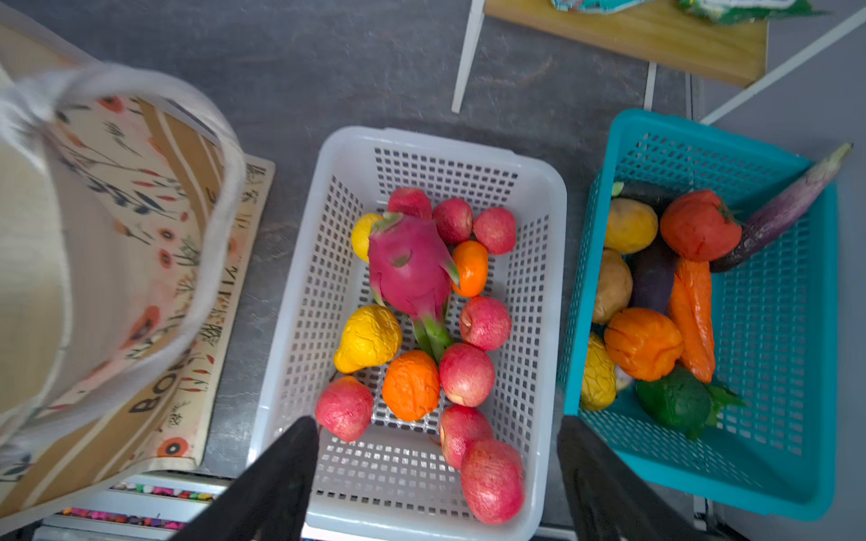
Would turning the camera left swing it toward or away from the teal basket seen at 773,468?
away from

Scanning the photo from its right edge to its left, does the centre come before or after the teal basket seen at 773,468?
after

